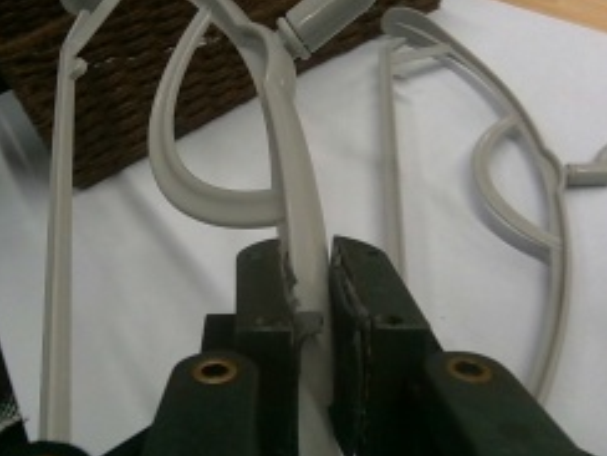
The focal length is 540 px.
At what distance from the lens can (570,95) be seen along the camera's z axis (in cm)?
40.2

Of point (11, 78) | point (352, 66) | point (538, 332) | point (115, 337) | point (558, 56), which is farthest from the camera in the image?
point (352, 66)

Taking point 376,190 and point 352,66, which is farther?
point 352,66

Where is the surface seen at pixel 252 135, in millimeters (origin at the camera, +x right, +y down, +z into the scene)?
(-41, -73, 432)

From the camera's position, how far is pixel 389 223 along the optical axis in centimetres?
34.3

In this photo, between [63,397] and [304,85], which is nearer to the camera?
[63,397]

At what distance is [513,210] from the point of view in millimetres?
329

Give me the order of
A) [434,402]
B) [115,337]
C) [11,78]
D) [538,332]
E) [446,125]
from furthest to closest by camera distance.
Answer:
[446,125], [11,78], [115,337], [538,332], [434,402]

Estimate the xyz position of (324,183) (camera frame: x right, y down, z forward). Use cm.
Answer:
(1.4, -3.1, 38.2)

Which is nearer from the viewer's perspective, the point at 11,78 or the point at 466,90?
the point at 11,78

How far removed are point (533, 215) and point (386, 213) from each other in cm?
8.5

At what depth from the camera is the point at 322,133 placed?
1.380 ft

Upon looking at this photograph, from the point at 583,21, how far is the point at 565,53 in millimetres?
88

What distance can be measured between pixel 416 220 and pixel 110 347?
0.663 ft

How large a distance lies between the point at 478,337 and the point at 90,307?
23.2 cm

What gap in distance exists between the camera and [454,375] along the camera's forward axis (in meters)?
0.072

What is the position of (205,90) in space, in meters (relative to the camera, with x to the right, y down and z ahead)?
(-0.079, -0.109, 0.432)

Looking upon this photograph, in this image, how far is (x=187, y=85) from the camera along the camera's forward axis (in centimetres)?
42.0

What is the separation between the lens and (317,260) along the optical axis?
103 millimetres

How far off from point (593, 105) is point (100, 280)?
35.6 centimetres

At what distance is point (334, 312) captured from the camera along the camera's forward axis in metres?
0.092

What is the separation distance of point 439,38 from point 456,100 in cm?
7.5

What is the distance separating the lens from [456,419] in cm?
6.3
